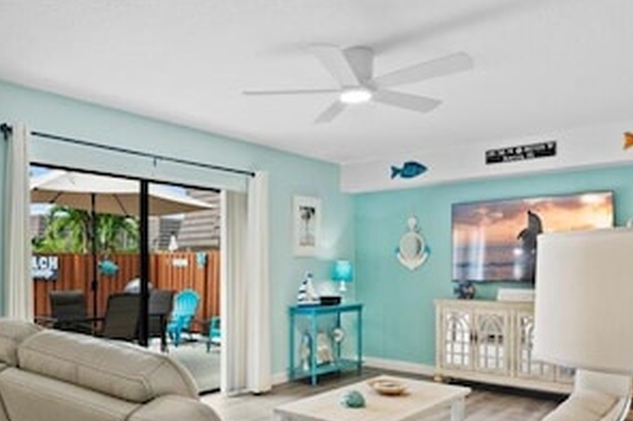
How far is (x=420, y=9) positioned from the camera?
2.83m

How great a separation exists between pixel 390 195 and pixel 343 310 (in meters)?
1.44

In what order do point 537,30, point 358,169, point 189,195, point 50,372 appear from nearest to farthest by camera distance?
1. point 50,372
2. point 537,30
3. point 189,195
4. point 358,169

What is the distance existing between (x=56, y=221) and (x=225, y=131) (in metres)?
1.61

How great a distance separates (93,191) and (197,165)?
91 cm

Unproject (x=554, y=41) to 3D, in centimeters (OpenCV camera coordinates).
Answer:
(123, -87, 331)

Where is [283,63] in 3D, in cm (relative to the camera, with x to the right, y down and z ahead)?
(-22, -84, 341)

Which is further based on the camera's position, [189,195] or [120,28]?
[189,195]

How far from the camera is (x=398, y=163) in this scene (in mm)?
6270

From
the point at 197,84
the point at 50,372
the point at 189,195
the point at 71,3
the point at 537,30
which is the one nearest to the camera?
the point at 50,372

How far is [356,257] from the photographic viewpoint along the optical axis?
6844mm

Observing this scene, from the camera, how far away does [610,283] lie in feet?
3.44

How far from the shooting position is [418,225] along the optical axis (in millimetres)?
6400

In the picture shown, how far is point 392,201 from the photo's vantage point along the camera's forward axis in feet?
21.7

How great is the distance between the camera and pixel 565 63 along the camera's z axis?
3642 mm

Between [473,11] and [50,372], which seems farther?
[473,11]

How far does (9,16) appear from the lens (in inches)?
104

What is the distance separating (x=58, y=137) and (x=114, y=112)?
536 millimetres

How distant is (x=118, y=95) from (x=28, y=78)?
0.60 meters

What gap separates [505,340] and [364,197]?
2.30 meters

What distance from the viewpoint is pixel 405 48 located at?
3.28 metres

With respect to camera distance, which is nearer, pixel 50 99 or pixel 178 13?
pixel 178 13

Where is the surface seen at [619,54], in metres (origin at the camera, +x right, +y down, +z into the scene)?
(1.66, -0.85, 3.55)
